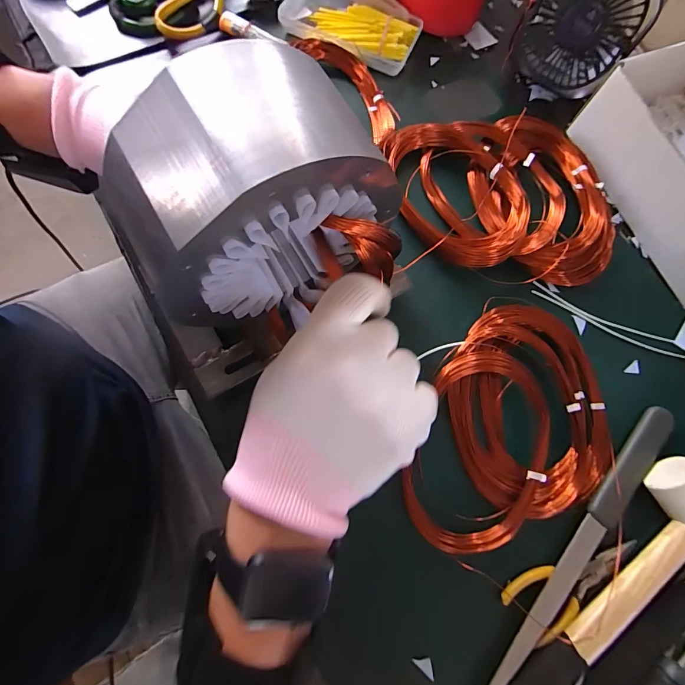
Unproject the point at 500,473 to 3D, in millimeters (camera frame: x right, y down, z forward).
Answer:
(132, 110, 303)

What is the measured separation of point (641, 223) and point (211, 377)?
45.2 cm

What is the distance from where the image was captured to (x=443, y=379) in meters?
0.316

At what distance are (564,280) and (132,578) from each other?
0.527 metres

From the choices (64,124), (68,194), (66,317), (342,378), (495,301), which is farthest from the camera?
(68,194)

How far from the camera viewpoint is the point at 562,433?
1.024 ft

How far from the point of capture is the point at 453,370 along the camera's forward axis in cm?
31.9

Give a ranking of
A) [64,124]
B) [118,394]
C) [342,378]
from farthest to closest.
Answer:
[118,394], [64,124], [342,378]

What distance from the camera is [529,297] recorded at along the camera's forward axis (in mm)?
358

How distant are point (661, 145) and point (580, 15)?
6.53 inches

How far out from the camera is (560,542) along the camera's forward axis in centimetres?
29.7

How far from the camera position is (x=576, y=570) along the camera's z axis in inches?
11.24

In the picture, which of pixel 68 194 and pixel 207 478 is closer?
pixel 207 478

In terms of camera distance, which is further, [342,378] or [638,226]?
[638,226]

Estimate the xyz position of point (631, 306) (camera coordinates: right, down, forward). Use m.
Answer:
(0.290, -0.036, 0.361)

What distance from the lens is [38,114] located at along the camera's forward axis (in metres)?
0.261

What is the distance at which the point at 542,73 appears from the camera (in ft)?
1.399

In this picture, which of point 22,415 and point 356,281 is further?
point 22,415

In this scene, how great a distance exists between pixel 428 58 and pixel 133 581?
0.672 meters

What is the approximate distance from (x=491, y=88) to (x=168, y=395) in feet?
1.828

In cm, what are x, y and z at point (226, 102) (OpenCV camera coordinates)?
(-5.7, -11.9, 17.9)

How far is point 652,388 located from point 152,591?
541mm

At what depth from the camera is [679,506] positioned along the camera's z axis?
285 mm
